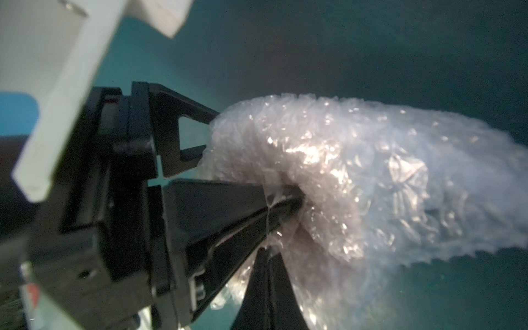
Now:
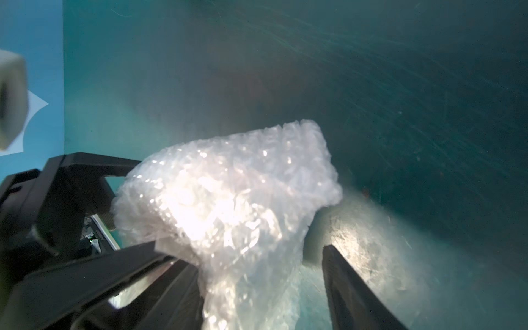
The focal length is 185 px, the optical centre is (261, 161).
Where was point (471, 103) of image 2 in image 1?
out of view
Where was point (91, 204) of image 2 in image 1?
[162, 145]
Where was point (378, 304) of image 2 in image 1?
on the gripper
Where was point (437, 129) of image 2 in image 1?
out of view
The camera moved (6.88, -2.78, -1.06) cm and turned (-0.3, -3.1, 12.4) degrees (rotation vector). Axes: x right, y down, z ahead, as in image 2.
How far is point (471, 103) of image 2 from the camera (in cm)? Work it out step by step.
In image 1: out of view, so can't triangulate
Depth by eye ≈ 9.6 cm
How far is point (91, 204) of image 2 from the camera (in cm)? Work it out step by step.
In image 1: (162, 145)
Lens distortion: small
Corrected for the turn = (162, 145) rotated by (0.3, 3.1, -12.4) degrees = (173, 164)
Shift in x = 173 - 91 = 82 px
Pixels from centre = 173 - 261 = -88 px
Depth = (focal length * move right - pixels from centre * move ahead) / shift = (185 * 6.88 - (-88) * (-1.06)) / 82 = (1272.8 - 93.28) / 82 = 1179.52 / 82 = 14.4 cm
